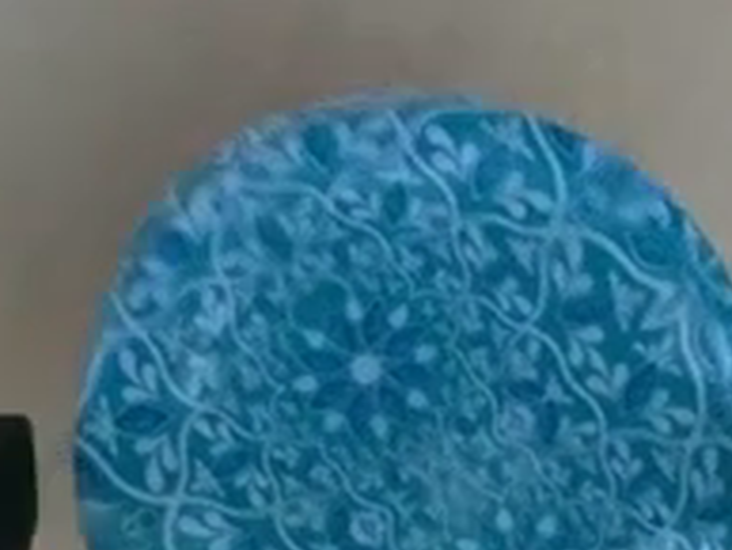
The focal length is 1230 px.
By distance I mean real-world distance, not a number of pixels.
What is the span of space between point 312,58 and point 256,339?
47mm

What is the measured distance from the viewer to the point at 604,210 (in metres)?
0.103

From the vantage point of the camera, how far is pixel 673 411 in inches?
4.12

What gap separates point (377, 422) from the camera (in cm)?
10.2

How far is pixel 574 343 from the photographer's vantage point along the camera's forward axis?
4.05 inches

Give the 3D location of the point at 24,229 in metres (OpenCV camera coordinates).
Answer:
(-0.038, -0.005, 0.135)

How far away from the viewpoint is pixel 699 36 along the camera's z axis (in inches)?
5.66

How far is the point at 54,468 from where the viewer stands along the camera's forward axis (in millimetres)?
140

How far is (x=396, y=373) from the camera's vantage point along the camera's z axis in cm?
10.1

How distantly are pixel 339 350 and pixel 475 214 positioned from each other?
0.016 metres

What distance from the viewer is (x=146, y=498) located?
10.1 centimetres

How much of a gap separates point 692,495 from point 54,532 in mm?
74

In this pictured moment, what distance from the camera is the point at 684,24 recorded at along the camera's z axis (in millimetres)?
143

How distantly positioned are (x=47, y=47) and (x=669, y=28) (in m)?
0.071

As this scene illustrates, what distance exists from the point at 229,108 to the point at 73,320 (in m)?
0.030

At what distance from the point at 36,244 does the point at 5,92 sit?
0.056 feet

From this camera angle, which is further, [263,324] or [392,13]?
[392,13]

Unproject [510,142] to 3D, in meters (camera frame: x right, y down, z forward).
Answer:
(0.012, -0.011, 0.102)

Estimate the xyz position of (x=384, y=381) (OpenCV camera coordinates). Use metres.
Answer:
(0.001, 0.009, 0.101)

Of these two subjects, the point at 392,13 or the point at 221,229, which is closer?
the point at 221,229
